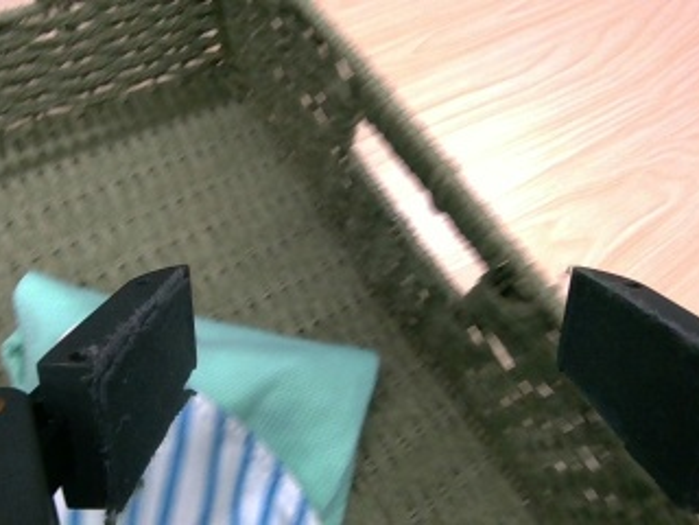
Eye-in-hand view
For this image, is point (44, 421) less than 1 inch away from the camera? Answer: no
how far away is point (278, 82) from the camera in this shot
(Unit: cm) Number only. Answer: 24.4
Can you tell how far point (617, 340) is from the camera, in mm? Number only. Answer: 82
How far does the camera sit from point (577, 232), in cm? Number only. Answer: 29.7
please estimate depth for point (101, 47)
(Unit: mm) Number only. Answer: 263
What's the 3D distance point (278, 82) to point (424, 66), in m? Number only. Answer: 0.146
